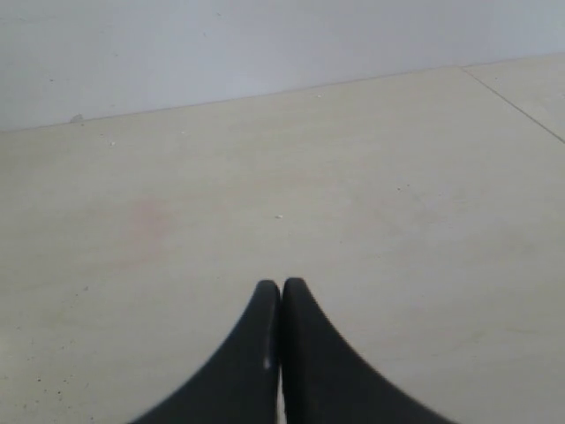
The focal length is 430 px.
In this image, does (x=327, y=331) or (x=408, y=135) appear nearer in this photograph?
(x=327, y=331)

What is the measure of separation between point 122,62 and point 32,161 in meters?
0.183

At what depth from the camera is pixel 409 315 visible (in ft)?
1.095

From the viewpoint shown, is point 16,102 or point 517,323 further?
point 16,102

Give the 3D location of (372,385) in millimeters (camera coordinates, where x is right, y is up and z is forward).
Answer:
(14, -30, 69)

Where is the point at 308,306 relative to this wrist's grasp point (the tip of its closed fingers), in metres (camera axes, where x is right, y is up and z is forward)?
(0.007, 0.006, -0.022)

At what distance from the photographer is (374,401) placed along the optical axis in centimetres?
6.4

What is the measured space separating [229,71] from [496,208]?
1.380 ft

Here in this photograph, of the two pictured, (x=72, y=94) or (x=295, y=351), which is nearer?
(x=295, y=351)

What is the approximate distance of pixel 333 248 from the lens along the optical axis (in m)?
0.399

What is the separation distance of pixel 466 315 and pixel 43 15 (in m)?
0.607

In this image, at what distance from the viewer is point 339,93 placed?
2.209 feet

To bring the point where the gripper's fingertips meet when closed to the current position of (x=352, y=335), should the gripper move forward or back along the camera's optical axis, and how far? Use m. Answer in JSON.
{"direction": "forward", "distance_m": 0.205}

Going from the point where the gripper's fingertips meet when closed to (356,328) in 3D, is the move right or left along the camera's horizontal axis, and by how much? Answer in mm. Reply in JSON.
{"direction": "right", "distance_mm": 57}

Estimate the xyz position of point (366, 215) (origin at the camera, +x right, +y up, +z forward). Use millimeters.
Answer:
(85, -22, 433)

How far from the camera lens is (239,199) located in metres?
0.476

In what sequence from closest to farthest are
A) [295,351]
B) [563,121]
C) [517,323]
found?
1. [295,351]
2. [517,323]
3. [563,121]

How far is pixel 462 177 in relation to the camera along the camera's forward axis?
471mm

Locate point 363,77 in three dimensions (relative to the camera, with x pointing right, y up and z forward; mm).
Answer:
(132, 186, 699)

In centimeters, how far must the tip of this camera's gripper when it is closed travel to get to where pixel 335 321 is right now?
23.0

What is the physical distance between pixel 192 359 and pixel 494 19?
0.653 meters

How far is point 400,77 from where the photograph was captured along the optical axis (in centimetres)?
70.2

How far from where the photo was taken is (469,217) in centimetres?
41.7

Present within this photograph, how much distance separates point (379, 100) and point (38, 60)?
48.4 centimetres

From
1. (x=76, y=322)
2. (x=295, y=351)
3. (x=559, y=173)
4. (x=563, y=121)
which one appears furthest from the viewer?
(x=563, y=121)

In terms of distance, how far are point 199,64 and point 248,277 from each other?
386 mm

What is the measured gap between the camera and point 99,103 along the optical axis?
0.661m
